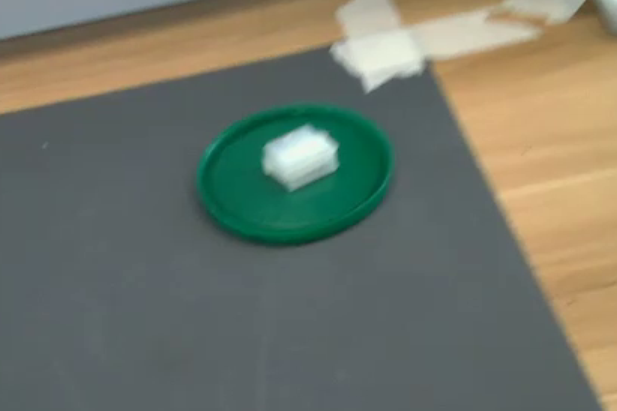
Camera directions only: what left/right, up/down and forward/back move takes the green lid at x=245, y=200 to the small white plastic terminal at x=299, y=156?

right 0.024 m, up 0.020 m, forward 0.003 m

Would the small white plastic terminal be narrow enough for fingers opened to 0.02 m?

nope

